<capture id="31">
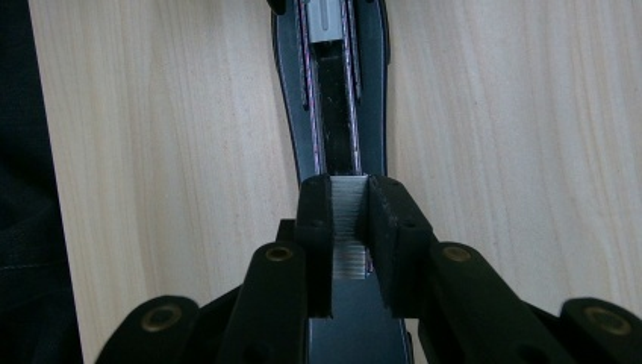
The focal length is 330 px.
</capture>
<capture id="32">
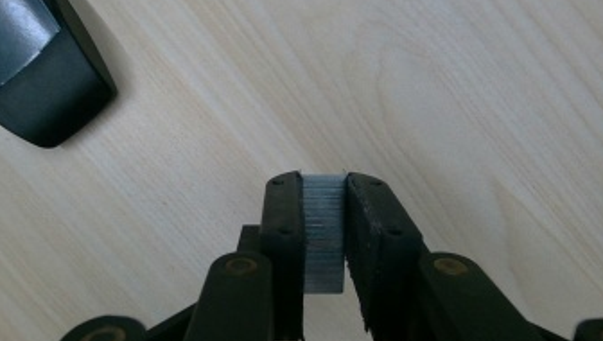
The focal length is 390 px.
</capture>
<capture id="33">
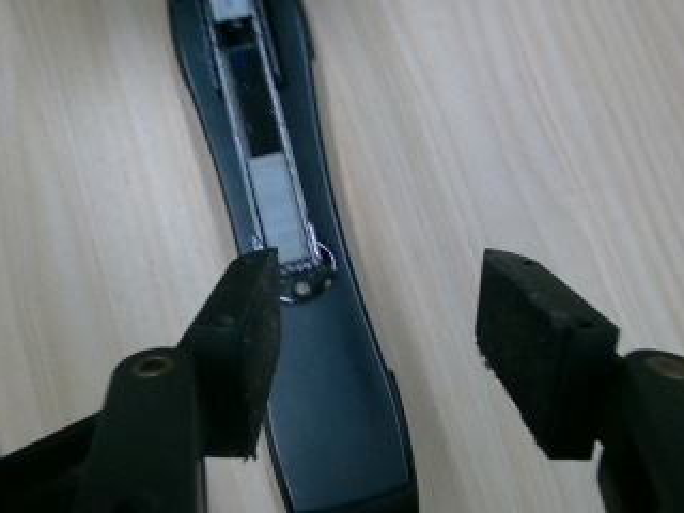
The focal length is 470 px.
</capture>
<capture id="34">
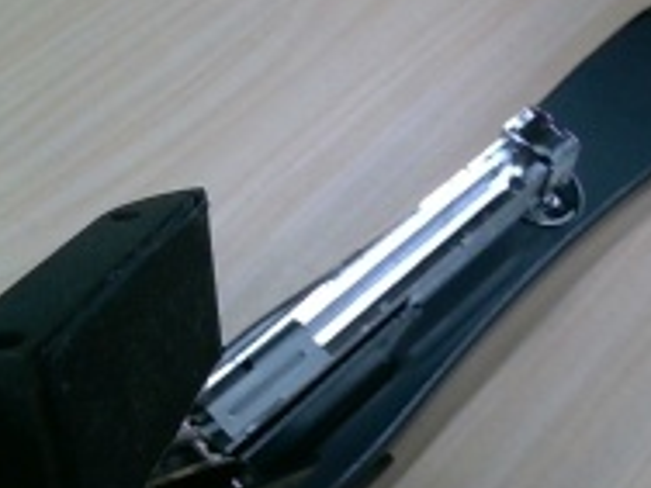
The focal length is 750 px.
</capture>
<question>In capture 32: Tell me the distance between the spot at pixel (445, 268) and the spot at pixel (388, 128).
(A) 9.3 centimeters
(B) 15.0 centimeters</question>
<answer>A</answer>
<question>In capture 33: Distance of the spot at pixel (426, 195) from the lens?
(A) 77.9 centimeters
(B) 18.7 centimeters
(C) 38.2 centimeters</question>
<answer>B</answer>
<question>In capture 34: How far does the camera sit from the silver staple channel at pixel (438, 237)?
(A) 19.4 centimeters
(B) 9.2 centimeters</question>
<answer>A</answer>
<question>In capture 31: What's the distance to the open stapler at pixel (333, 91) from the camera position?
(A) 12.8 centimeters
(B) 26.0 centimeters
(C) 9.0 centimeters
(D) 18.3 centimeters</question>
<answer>A</answer>
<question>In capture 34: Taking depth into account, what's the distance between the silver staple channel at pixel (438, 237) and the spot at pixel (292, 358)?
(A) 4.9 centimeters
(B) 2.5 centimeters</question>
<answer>A</answer>
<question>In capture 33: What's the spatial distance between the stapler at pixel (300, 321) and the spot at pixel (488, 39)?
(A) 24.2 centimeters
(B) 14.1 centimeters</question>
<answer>B</answer>
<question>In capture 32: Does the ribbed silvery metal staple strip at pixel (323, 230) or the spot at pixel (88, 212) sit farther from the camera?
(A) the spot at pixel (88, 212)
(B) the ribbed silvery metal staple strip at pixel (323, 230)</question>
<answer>A</answer>
